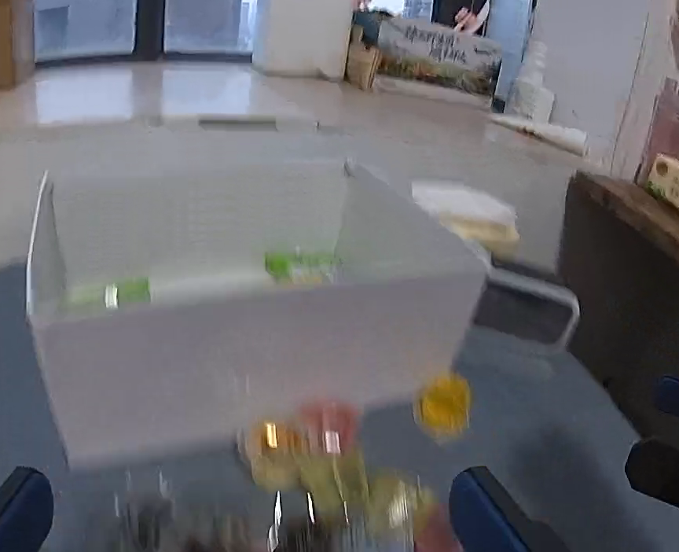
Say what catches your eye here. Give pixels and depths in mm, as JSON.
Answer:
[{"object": "white box", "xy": [256, 361], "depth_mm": 264}]

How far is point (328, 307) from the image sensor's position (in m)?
0.266

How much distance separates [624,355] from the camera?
3.842ft

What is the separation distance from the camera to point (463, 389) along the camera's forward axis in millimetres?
345

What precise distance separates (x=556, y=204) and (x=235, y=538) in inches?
29.08

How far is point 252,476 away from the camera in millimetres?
275

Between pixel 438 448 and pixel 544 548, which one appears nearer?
pixel 544 548

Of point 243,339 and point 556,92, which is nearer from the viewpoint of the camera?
point 243,339

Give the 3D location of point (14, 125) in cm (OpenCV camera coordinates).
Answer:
(-34.8, -18.0, 42.9)

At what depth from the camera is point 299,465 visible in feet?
0.848

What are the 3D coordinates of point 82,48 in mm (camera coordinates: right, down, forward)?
(-521, -510, 850)

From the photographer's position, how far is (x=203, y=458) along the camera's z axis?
279 millimetres

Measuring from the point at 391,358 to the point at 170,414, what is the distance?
149 millimetres

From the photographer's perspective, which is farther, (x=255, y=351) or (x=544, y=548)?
(x=255, y=351)

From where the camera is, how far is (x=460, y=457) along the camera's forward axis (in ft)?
1.055

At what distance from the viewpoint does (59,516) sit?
215 millimetres

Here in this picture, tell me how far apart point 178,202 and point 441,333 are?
0.808 feet

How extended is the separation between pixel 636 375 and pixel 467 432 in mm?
1216
